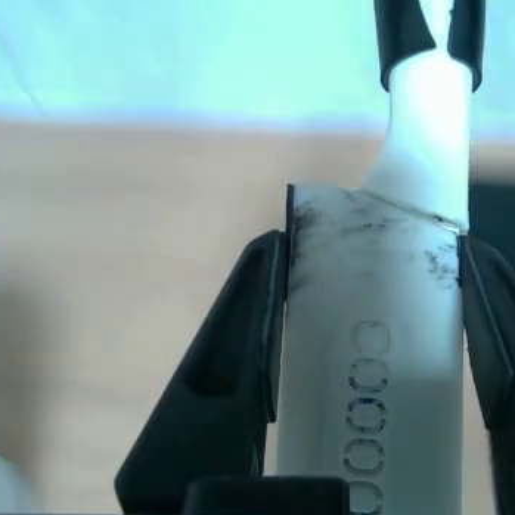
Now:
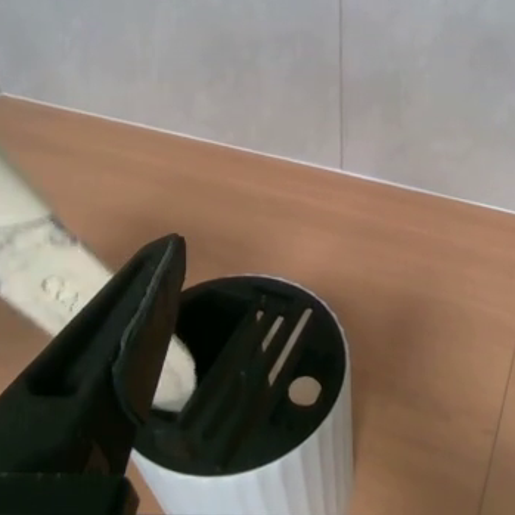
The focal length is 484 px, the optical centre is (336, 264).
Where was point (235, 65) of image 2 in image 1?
out of view
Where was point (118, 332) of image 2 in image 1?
on the gripper
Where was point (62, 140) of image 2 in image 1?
out of view
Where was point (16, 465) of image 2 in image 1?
on the gripper
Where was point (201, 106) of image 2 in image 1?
out of view
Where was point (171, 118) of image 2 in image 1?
out of view
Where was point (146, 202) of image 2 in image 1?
out of view
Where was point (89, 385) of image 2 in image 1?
on the gripper
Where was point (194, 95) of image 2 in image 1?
out of view
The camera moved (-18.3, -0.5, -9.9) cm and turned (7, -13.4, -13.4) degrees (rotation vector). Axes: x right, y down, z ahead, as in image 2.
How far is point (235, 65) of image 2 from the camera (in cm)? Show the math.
In image 1: out of view, so can't triangulate
Depth by eye ≈ 73.0 cm
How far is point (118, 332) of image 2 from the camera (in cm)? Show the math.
In image 1: it moves with the camera, so can't triangulate
Depth by eye ≈ 9.5 cm
